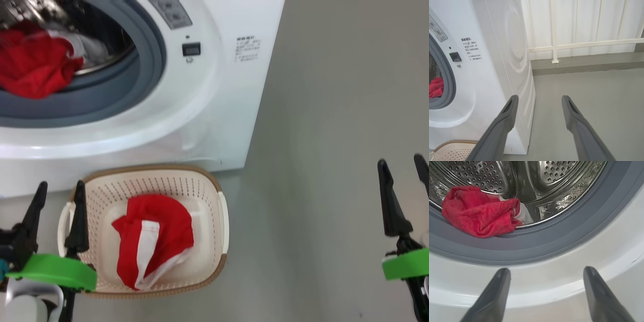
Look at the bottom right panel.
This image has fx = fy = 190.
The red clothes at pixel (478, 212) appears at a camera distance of 265 millimetres.
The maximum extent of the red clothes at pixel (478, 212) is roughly 122 millimetres.
